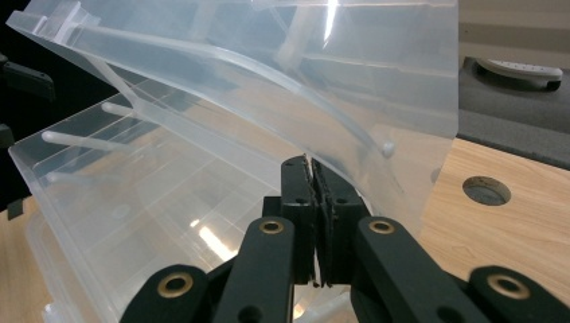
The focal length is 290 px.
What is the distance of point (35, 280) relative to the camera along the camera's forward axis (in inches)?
14.02

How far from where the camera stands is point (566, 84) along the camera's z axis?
4.815 feet

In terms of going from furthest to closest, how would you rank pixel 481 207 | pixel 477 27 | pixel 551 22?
1. pixel 477 27
2. pixel 551 22
3. pixel 481 207

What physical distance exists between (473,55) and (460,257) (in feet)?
3.965

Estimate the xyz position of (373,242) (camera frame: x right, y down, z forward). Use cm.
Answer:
(2.1, 1.9, 6.7)

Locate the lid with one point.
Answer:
(269,61)

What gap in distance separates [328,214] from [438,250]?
277 millimetres

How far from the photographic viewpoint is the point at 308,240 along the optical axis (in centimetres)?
8.2

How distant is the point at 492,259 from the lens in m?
0.288

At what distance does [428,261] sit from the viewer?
0.200ft

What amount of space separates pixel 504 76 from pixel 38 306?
2093 millimetres

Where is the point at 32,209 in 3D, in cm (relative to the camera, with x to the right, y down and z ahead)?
(-40.4, 7.6, 46.6)

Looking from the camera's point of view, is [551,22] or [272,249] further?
[551,22]

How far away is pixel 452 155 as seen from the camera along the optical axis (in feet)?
1.330

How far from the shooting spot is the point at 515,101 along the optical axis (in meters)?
1.433

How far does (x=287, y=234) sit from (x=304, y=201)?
0.015 meters

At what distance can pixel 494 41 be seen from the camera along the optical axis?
1118 millimetres

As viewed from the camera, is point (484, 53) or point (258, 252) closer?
point (258, 252)
